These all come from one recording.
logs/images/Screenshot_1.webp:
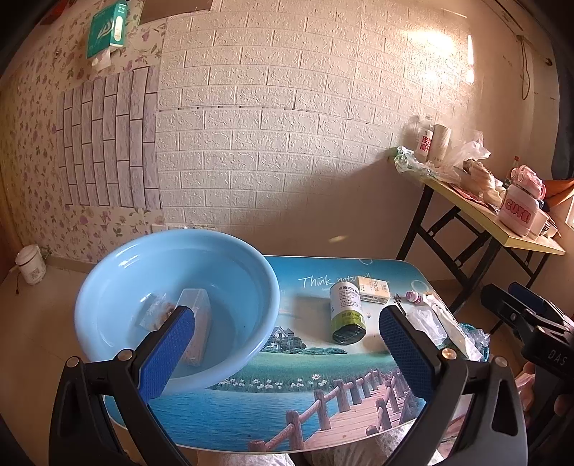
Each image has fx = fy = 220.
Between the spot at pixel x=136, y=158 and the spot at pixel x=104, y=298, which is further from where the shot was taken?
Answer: The spot at pixel x=136, y=158.
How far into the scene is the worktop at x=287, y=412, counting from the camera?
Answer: Around 19.8cm.
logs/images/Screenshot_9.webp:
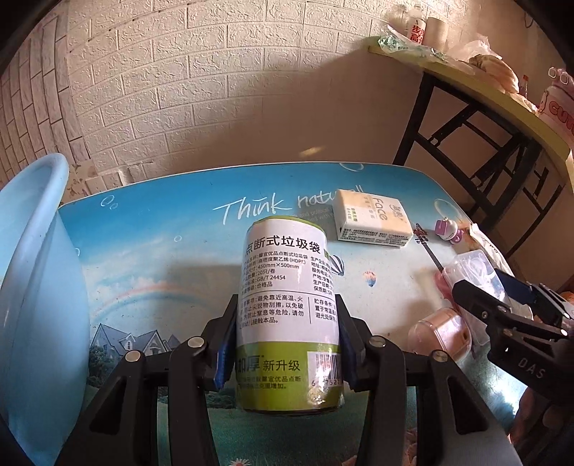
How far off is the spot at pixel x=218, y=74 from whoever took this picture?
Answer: Around 43.7cm.
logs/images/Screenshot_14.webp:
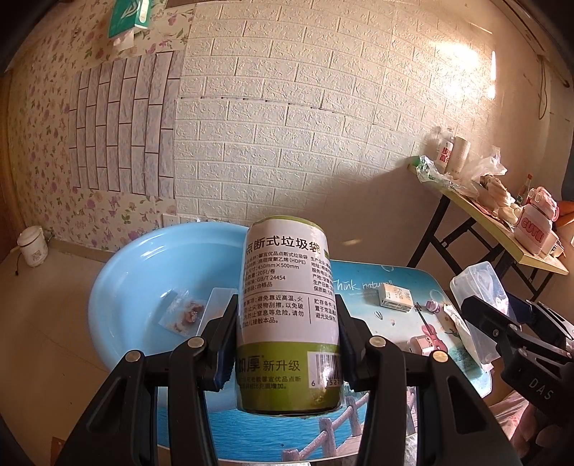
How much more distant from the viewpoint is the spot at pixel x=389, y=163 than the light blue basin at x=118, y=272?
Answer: Around 53.3cm.
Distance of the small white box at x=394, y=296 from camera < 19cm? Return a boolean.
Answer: False
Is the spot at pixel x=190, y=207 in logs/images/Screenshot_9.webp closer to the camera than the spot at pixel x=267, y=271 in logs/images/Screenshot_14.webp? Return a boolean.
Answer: False
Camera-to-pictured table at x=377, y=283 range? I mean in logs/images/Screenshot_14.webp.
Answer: Around 41.3cm.
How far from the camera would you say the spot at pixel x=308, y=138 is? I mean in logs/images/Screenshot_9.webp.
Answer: Around 65.4cm.
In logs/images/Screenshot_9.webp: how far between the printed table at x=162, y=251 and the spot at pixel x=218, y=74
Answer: Around 53.9cm.
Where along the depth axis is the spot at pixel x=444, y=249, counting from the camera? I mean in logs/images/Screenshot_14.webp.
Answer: Around 69.5cm.
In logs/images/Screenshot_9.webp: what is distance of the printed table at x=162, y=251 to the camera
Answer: Around 15.4cm.
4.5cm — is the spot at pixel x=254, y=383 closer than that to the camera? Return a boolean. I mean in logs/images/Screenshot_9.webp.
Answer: False
